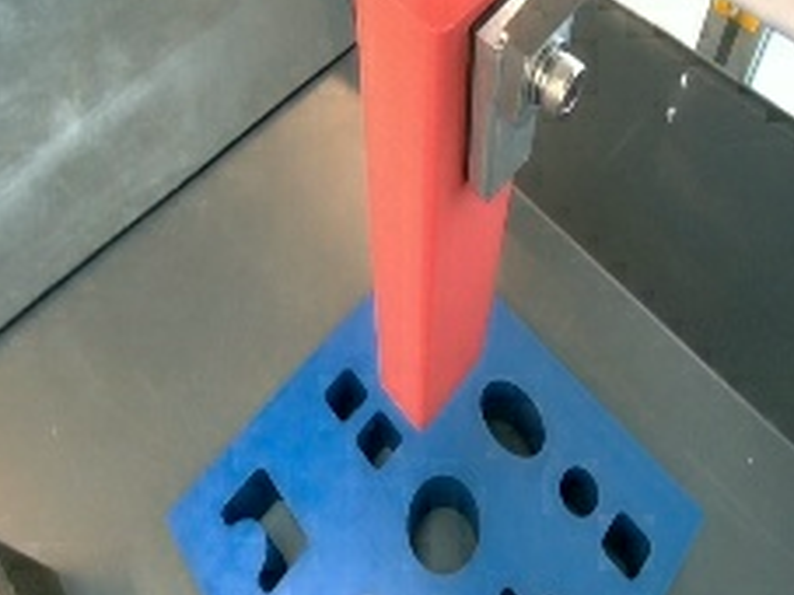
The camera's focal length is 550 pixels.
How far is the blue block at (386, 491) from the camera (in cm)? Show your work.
Physical size ≈ 29.5 cm
Edges: (190, 491), (680, 491)
Size in pixels = 680 − 190 = 490 px
Depth = focal length × physical size / size in pixels = 550 × 29.5 / 490 = 33.1 cm
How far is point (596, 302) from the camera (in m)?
0.44
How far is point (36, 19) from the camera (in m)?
0.43
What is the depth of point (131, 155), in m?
0.49
